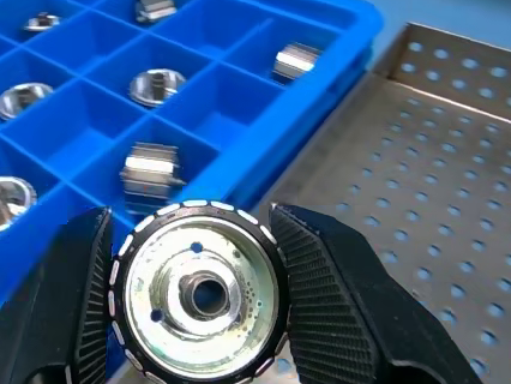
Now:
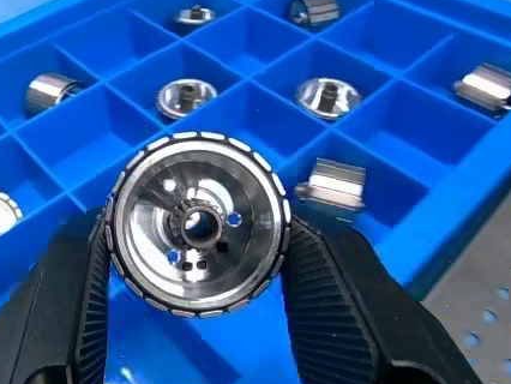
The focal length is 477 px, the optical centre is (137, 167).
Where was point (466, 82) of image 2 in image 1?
[278, 59]
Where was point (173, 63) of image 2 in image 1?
[14, 69]
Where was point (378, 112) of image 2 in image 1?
[198, 94]
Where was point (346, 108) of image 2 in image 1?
[172, 95]
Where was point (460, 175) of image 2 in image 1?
[244, 143]
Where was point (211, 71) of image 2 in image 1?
[51, 73]
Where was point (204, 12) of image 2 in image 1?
[51, 19]
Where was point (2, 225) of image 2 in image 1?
out of view
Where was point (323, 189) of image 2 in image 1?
[137, 170]
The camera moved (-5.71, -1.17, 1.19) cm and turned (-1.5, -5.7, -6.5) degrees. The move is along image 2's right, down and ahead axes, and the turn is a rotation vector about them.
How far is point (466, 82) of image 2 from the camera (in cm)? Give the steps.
Match in image 1: (278, 59)
Lens distortion: too large to triangulate
Estimated depth ≈ 24.0 cm
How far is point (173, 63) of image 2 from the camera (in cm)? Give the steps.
Match in image 1: (14, 69)
Lens distortion: small
With the camera's turn undone = (14, 69) rotated by (1.5, 5.7, 6.5) degrees = (75, 47)
Shift in x = 75 − 173 = -98 px
Pixels from centre = 75 − 137 = -62 px
Depth = (focal length × move right − pixels from centre × move ahead) ÷ shift = (477 × (-5.71) − (-62) × 1.19) ÷ (-98) = (-2723.67 − (-73.78)) ÷ (-98) = -2649.89 ÷ (-98) = 27.0 cm
